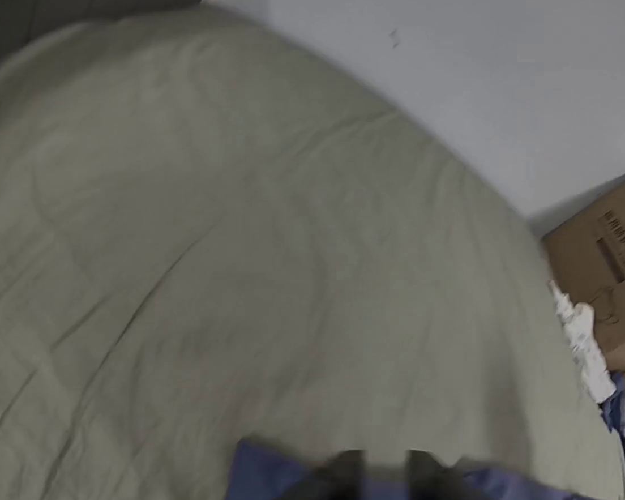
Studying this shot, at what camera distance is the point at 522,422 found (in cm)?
34.6

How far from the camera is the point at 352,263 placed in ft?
1.218

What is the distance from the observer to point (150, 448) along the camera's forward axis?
167 millimetres

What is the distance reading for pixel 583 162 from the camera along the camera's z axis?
2.798 feet

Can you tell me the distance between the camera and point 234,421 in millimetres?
205

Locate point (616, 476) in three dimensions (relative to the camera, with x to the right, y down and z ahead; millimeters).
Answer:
(743, 544, 397)

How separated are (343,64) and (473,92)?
410 mm

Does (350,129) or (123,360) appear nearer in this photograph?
(123,360)

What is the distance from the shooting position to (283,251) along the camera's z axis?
33.2cm

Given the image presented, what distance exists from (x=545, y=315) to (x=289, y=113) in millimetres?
713

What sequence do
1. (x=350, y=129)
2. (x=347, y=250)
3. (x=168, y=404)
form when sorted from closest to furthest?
(x=168, y=404) < (x=347, y=250) < (x=350, y=129)

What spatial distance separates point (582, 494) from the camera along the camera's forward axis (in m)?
0.310

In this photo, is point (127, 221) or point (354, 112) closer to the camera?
point (127, 221)

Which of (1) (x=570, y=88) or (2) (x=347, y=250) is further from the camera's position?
(1) (x=570, y=88)

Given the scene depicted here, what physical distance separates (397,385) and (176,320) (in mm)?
214

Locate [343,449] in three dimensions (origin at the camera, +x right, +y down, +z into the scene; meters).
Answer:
(0.019, 0.159, 0.224)

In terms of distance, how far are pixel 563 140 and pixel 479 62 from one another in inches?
15.76

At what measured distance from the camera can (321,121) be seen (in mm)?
571

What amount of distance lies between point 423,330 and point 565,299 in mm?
724

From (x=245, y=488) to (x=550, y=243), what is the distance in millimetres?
1306

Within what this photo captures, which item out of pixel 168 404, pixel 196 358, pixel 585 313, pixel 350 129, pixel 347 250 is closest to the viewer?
pixel 168 404

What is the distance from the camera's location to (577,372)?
55.6 centimetres

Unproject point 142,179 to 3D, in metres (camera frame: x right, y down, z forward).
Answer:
(-0.173, -0.077, 0.302)
